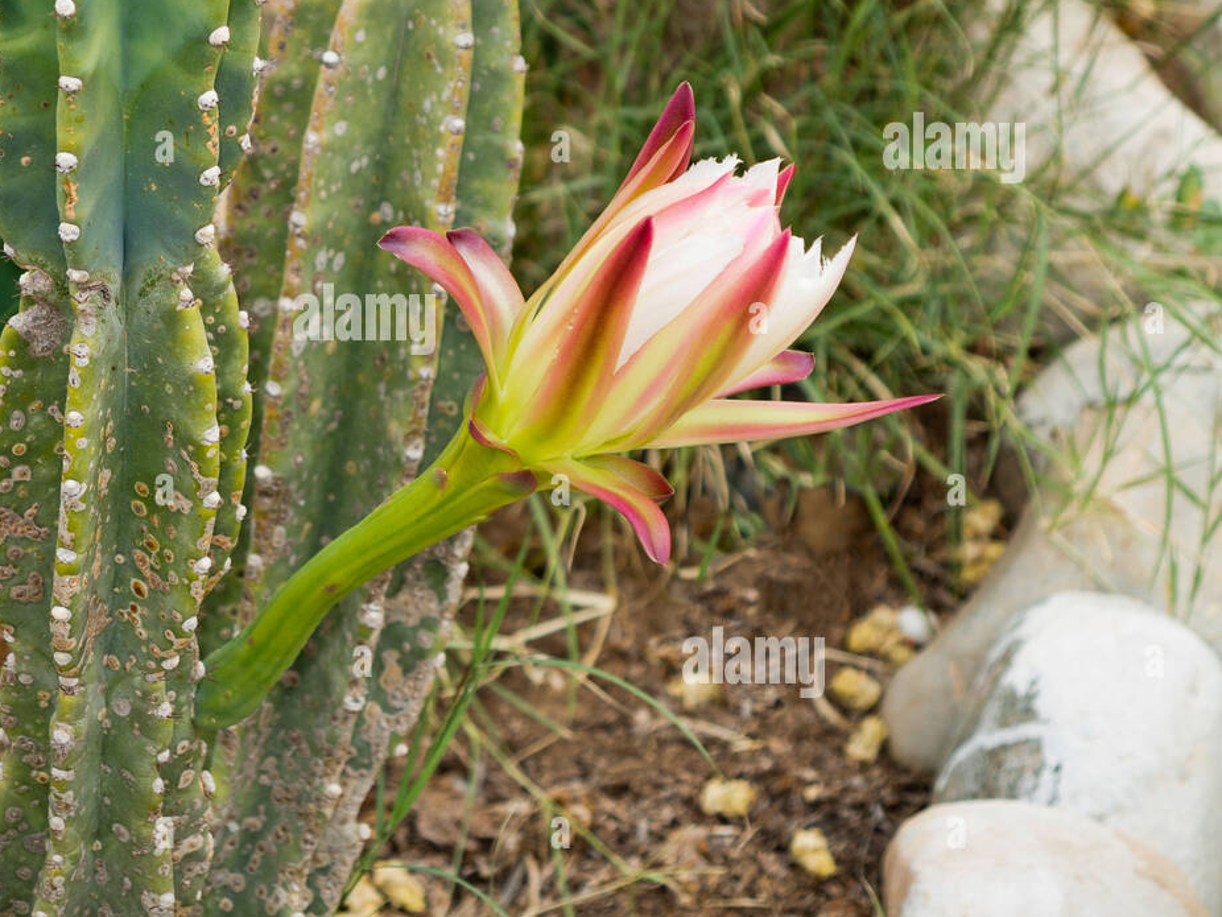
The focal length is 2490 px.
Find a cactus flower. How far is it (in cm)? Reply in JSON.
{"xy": [591, 372], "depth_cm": 51.5}
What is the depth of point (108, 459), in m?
0.582
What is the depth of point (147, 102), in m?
0.557
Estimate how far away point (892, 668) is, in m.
0.899
